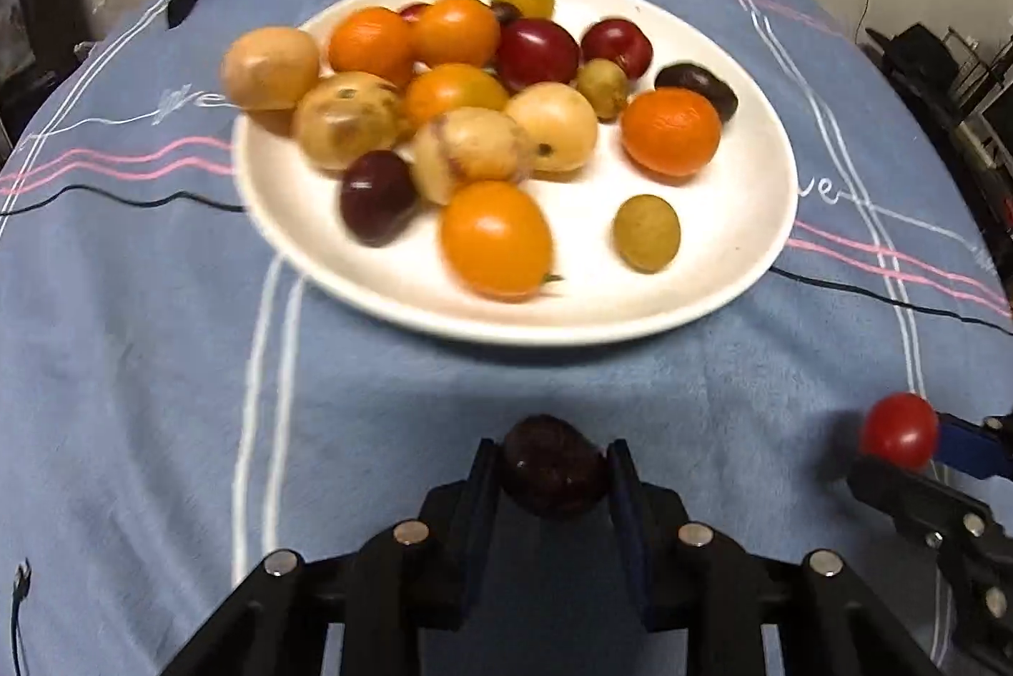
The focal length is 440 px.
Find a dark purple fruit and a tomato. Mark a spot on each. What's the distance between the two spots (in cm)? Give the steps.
Dark purple fruit: at (551, 463), depth ≈ 10.6 cm
Tomato: at (896, 433), depth ≈ 10.4 cm
Offset in the image plane ≈ 10.9 cm
Depth offset = 10.6 - 10.4 = 0.2 cm
Straight-line distance = √(offset in the image plane² + depth offset²) = √(10.9² + 0.2²) = 10.9 cm
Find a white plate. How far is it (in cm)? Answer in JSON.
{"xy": [731, 285], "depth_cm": 13.5}
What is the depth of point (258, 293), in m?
0.14
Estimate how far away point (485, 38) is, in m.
0.15
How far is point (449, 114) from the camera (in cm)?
12.5
